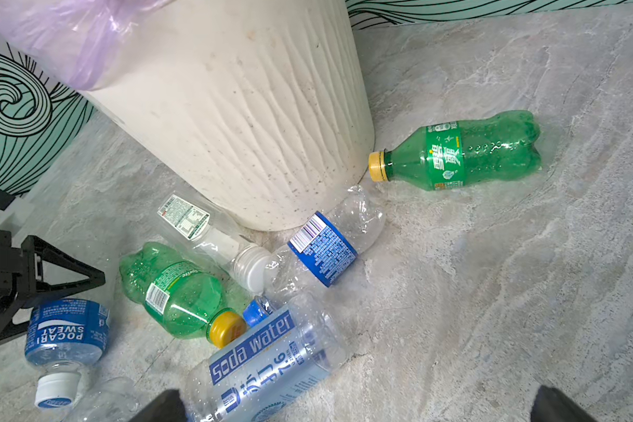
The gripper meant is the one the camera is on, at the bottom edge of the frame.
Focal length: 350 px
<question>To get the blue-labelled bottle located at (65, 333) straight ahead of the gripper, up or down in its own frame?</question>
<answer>Go down.</answer>
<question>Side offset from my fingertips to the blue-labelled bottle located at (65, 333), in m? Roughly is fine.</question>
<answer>Should be 0.27 m to the left.</answer>
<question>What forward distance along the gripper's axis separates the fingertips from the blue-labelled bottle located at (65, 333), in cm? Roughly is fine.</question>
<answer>19 cm forward.</answer>
